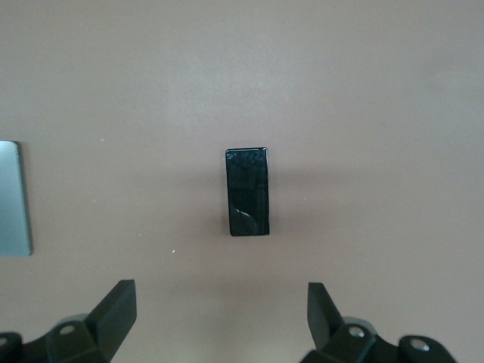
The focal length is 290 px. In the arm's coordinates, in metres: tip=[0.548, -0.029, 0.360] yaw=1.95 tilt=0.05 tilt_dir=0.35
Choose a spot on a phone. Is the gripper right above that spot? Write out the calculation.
Phone: at (247, 178)
Going straight down, the gripper lands at: (235, 184)
Offset right in the picture ≈ 0.020 m
Offset up in the picture ≈ 0.010 m
Picture right, in the arm's axes = (cos(yaw), sin(yaw)) = (cos(1.95), sin(1.95)) = (-0.370, 0.929)
Picture up, in the arm's axes = (-sin(yaw), cos(yaw)) = (-0.929, -0.370)
Move = offset right × picture right + offset up × picture up = 0.020 × (-0.370, 0.929) + 0.010 × (-0.929, -0.370) = (-0.017, 0.015) m
Target = tip + move = (0.548, -0.029) + (-0.017, 0.015) = (0.531, -0.014) m
Distance to move = √((-0.017)² + 0.015²) = 0.023 m
Lined up (within 0.02 m)? 0.023 ≥ 0.02, so no
